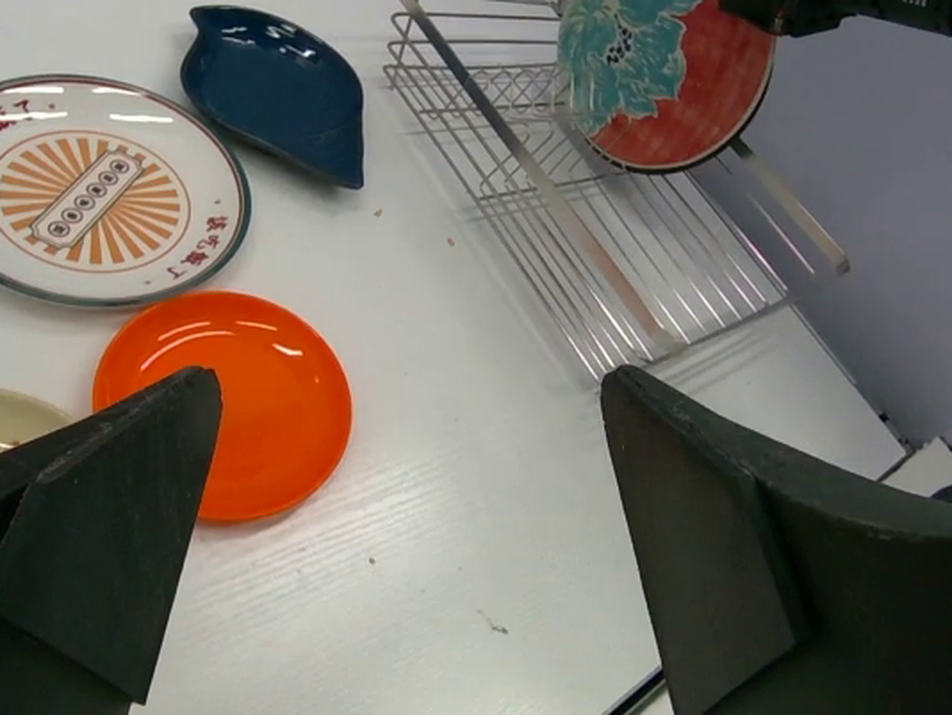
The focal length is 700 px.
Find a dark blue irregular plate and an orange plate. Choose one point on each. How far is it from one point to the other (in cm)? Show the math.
Dark blue irregular plate: at (261, 77), depth ≈ 59.1 cm
Orange plate: at (287, 412), depth ≈ 43.3 cm
Offset in the image plane ≈ 26.5 cm
Depth offset = 59.1 - 43.3 = 15.8 cm
Straight-line distance = √(offset in the image plane² + depth offset²) = √(26.5² + 15.8²) = 30.9 cm
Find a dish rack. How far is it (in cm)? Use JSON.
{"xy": [644, 264], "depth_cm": 69.7}
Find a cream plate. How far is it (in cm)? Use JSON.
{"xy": [79, 189], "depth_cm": 46.3}
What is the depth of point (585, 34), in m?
0.70
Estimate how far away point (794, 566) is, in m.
0.07
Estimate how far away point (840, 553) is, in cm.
6.4
